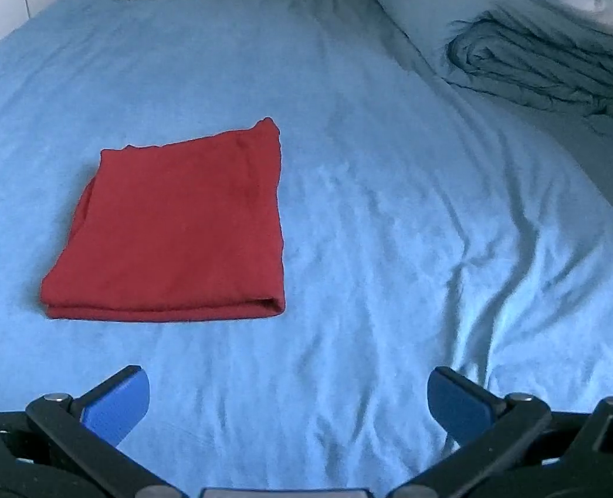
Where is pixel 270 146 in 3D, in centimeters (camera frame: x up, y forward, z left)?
(14.7, 61.1, 5.1)

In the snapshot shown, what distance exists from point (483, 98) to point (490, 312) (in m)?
0.568

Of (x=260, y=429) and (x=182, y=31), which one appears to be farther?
(x=182, y=31)

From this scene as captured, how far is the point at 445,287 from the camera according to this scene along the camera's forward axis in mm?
453

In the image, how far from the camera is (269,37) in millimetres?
1003

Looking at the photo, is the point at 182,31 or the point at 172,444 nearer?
the point at 172,444

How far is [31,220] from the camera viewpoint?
19.29 inches

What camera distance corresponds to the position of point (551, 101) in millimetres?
844

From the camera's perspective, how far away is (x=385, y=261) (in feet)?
1.557

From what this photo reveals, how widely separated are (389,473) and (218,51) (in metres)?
0.918

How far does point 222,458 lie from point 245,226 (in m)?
0.264

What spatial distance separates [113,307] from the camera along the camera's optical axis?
1.302 ft

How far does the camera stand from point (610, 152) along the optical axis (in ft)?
2.516

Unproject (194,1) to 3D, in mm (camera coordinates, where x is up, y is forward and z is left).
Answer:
(848, 1279, 365)

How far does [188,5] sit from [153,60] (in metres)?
0.531

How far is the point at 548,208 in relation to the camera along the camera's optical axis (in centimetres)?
58.0

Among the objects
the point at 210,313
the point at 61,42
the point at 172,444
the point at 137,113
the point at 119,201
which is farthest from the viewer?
the point at 61,42
